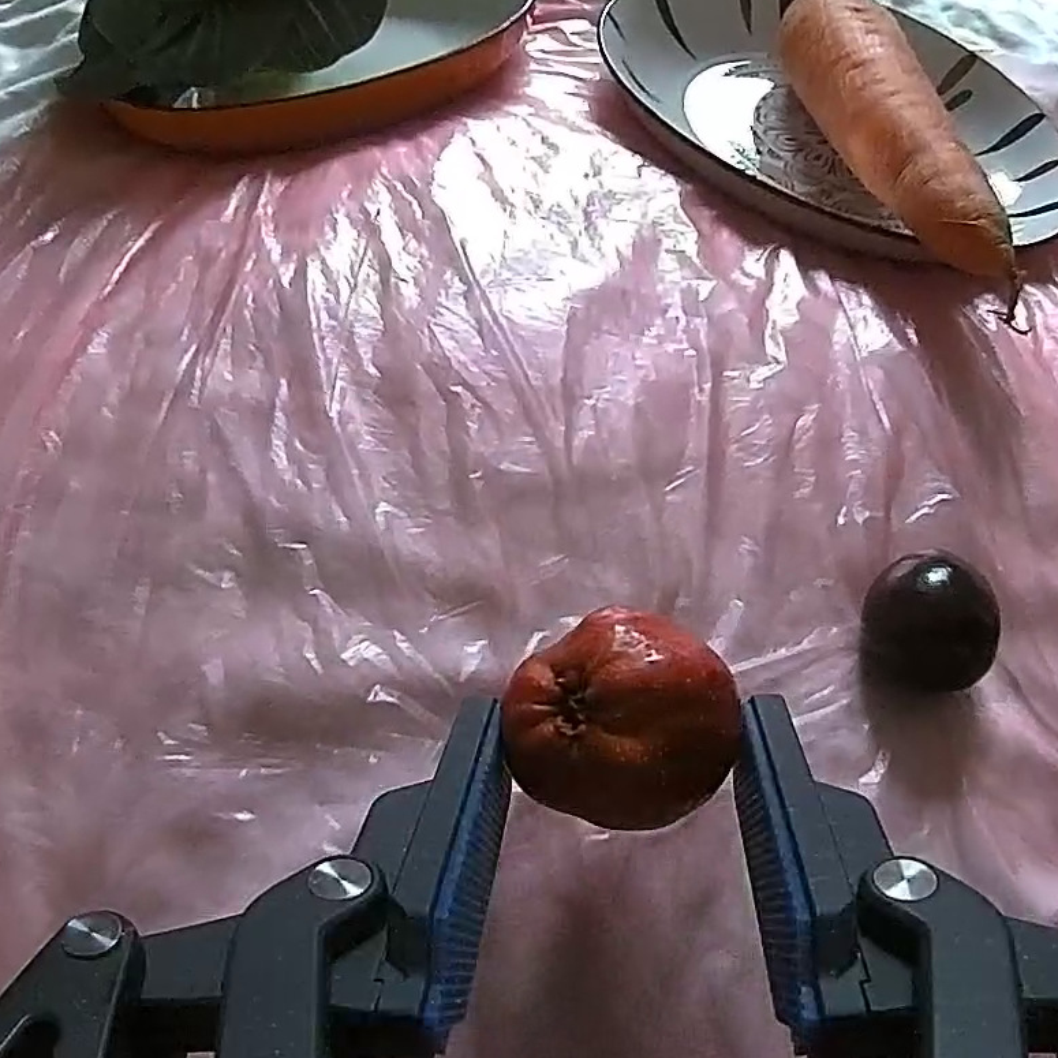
Suppose the carrot leans over sideways onto the red-orange fruit near (621, 740). Which side of the carrot should be propped, left or right, camera's view? Answer: left
If you covered the left half of this photo with your hand, would most of the carrot still be visible? Answer: yes
Which has less clearance from the photo's bottom edge, the red-orange fruit near (621, 740) or the carrot? Answer: the red-orange fruit
When painting this scene from back to front, would the red-orange fruit near (621, 740) be painted after the carrot? Answer: yes
For the red-orange fruit near (621, 740) and the carrot to be equally far from the camera by moving only the carrot, should the carrot go away from the camera or toward the camera? Answer: toward the camera
